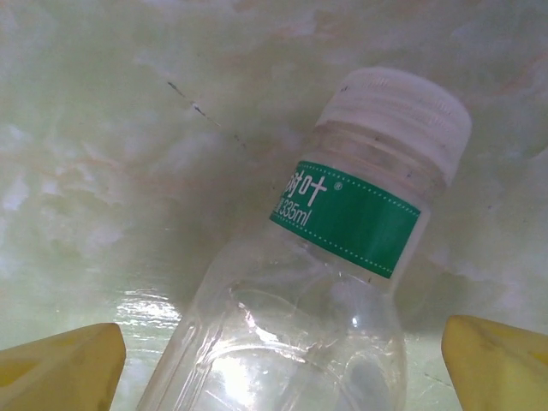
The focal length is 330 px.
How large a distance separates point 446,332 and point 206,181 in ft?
0.301

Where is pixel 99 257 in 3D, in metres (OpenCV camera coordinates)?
(-0.070, 0.020, 0.131)

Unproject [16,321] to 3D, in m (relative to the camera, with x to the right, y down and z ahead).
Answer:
(-0.108, 0.048, 0.137)

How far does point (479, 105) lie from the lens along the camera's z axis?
11.5 centimetres

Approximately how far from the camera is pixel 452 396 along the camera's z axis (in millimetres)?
127

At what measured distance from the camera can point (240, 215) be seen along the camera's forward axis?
126mm

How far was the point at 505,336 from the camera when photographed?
7.5 cm

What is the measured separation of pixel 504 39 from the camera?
4.43 inches

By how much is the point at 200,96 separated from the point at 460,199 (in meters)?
0.101

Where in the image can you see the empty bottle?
[342, 257]

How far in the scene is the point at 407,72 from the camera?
11.6 cm

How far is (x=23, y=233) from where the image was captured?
0.133 meters

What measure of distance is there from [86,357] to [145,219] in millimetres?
59

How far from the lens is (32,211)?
131mm
